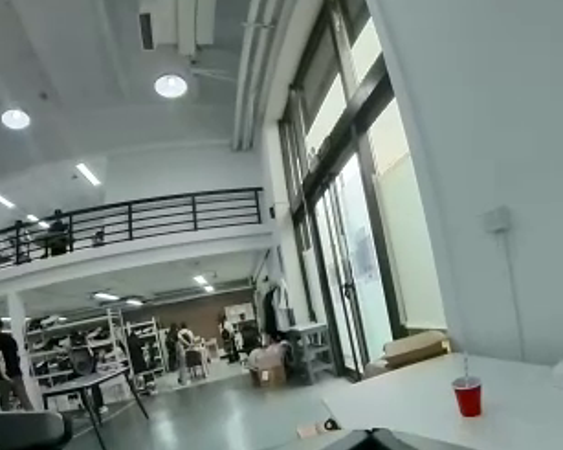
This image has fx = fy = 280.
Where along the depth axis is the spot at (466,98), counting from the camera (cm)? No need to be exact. Looks like 96 centimetres.
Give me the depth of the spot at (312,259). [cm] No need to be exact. About 423 centimetres.
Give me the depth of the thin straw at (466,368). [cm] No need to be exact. Approximately 72 centimetres.
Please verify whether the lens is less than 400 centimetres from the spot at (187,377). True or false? False
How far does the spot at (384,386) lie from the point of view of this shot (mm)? Depth: 793 millimetres.
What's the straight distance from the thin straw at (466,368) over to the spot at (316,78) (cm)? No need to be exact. About 409 centimetres apart.
